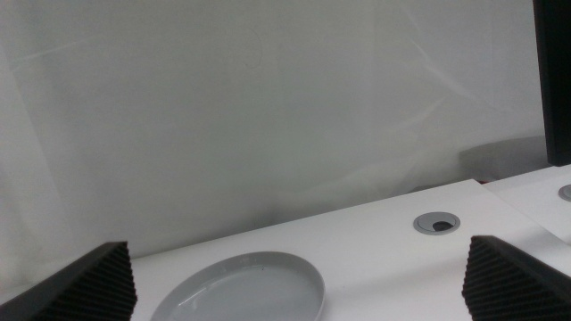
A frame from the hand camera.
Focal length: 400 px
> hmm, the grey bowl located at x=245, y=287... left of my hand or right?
The answer is left.
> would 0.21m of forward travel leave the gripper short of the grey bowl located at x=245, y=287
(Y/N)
Y
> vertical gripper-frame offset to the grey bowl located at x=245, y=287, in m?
Should be 0.24m down.
